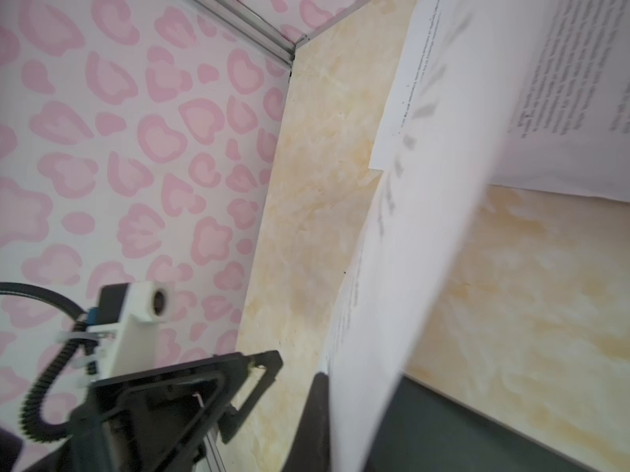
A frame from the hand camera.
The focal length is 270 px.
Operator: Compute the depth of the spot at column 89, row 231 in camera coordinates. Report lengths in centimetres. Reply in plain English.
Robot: From where the picture was taken, the spot at column 89, row 231 is about 42.5 centimetres away.
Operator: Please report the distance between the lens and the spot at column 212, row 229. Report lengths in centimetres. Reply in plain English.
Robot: The distance from the camera to the spot at column 212, row 229 is 52.6 centimetres.
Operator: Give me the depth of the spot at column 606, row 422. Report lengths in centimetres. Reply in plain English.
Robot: From the lens, the spot at column 606, row 422 is about 13.3 centimetres away.
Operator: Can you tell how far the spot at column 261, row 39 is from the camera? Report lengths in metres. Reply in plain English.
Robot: From the viewpoint of this photo, the spot at column 261, row 39 is 0.491 metres away.
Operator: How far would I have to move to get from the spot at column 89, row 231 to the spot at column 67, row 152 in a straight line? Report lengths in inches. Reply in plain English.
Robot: The actual distance between the spot at column 89, row 231 and the spot at column 67, row 152 is close to 4.3 inches.
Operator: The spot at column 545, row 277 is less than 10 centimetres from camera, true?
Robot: No
